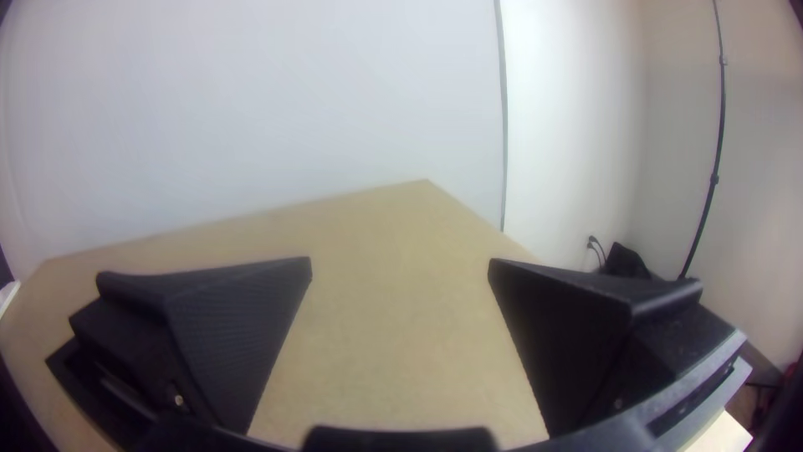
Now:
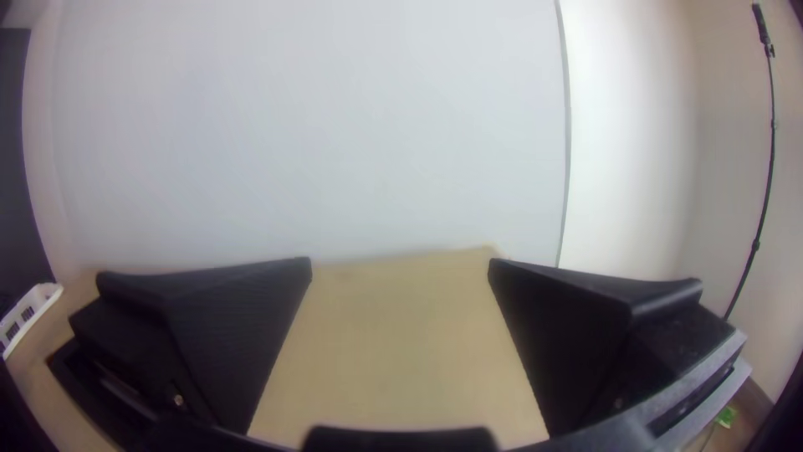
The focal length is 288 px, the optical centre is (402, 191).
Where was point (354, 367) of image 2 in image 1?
hidden
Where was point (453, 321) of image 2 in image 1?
[385, 248]
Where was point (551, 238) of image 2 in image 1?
[495, 184]
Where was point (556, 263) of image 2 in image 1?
[502, 209]
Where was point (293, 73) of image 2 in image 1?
[225, 28]
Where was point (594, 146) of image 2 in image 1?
[532, 91]
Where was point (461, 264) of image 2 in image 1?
[394, 200]
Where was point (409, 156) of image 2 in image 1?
[338, 100]
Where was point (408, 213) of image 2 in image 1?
[341, 160]
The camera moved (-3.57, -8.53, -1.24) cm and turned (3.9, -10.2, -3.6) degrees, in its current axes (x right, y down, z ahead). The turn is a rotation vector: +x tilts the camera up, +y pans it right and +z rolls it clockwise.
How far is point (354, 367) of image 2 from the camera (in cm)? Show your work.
Same point in image 1: hidden, so can't triangulate
Depth ≈ 30.9 cm
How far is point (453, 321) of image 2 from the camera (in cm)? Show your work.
Same point in image 1: (385, 248)
Lens distortion: too large to triangulate
Depth ≈ 38.2 cm
